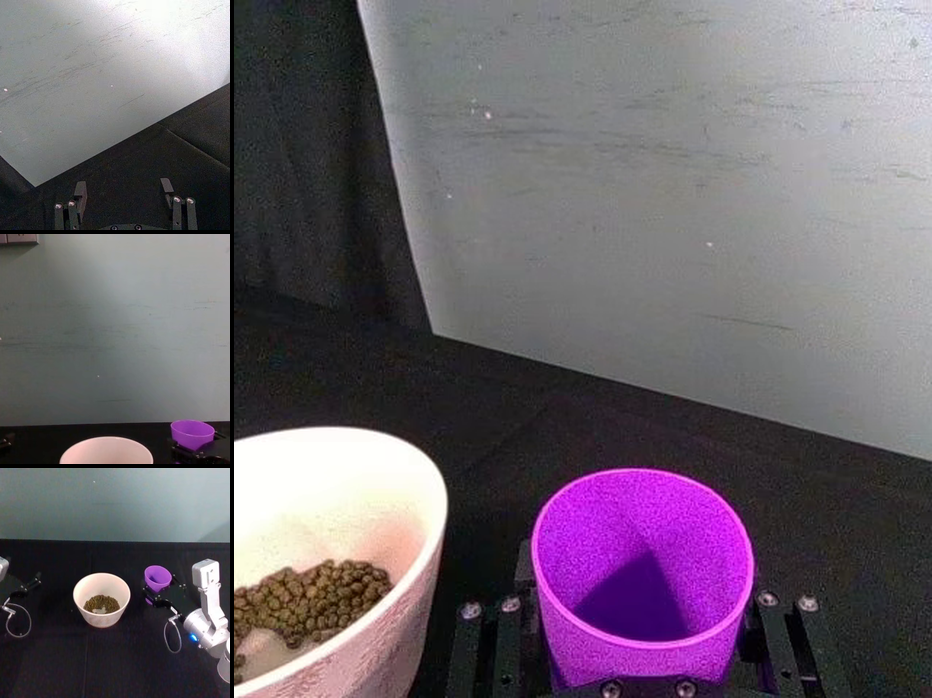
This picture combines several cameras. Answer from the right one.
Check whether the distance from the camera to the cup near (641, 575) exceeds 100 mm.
Yes.
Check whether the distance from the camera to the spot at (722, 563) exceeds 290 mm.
No.
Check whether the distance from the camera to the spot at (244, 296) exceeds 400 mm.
Yes.
